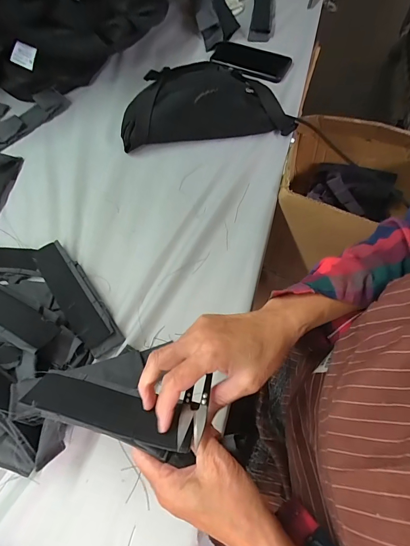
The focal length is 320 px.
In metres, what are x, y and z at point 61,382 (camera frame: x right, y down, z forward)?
(-0.147, 0.113, 0.326)

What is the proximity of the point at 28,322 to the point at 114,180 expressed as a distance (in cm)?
28.5

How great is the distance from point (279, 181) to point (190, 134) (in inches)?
7.14

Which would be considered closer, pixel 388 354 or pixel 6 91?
pixel 388 354

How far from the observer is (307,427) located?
366 millimetres

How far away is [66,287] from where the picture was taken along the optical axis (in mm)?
454

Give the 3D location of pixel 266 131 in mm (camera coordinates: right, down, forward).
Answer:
(111, -257, 578)

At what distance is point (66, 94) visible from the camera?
2.191ft

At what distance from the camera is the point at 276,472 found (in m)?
0.413

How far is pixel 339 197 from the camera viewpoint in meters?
0.994

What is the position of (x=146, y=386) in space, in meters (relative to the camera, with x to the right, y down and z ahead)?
(-0.051, 0.099, 0.278)

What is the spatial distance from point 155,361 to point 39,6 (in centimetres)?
60.1

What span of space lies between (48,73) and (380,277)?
2.300 ft

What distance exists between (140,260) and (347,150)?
0.767m

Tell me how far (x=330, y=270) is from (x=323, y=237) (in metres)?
0.209

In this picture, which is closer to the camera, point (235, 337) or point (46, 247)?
point (235, 337)

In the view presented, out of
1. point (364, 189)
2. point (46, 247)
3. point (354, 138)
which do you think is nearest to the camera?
point (46, 247)

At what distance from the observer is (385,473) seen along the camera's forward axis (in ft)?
0.615

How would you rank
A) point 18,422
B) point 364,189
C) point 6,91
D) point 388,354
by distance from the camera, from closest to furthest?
1. point 388,354
2. point 18,422
3. point 6,91
4. point 364,189

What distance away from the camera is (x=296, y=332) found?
11.52 inches

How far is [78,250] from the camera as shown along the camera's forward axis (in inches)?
19.94

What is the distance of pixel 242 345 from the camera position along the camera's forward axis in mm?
267
